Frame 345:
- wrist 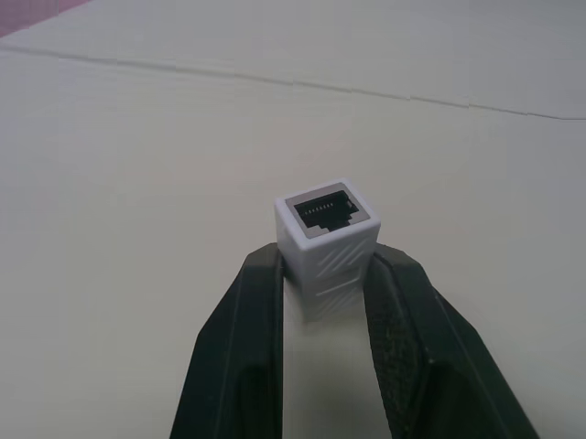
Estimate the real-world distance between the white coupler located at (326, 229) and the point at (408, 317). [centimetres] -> Around 2.6 cm.
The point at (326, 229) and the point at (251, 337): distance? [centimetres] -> My estimate is 3.0 cm.
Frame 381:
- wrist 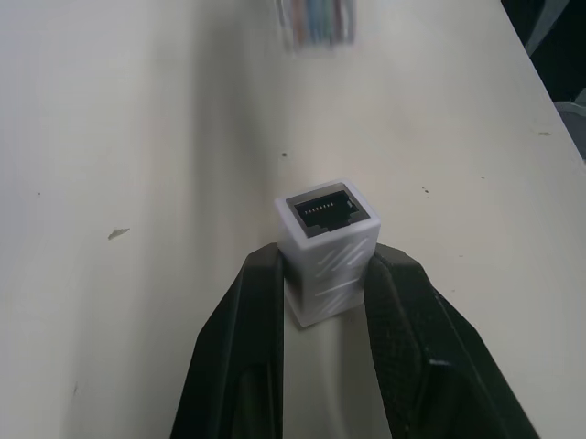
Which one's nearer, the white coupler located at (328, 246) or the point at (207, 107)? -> The white coupler located at (328, 246) sits closer.
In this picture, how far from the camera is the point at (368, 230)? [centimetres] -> The camera is 8.2 cm from the point at (368, 230).
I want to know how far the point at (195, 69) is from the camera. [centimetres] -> I'd say 16.0 cm.
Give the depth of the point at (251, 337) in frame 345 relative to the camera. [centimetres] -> I'd say 6.4 cm.
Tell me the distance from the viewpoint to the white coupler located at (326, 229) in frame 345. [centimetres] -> Roughly 8.1 cm.
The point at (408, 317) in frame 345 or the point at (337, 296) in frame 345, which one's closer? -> The point at (408, 317) in frame 345 is nearer.
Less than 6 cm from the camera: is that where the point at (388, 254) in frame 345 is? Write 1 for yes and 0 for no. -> 0
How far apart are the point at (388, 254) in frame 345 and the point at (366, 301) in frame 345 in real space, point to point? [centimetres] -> Estimated: 1.4 cm.
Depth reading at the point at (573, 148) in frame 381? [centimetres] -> Somewhere near 14.2 cm.
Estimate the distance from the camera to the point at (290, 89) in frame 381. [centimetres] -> It's 15.3 cm away.
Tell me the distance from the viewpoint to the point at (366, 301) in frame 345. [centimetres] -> I'd say 9.1 cm.
